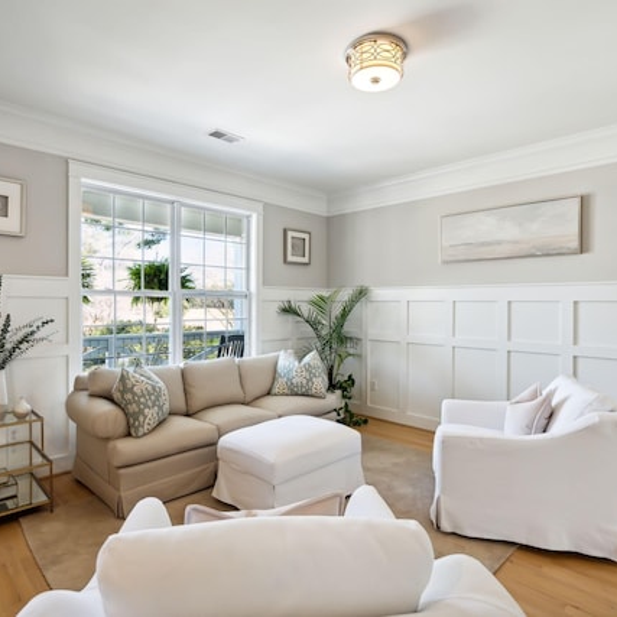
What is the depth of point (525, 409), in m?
2.52
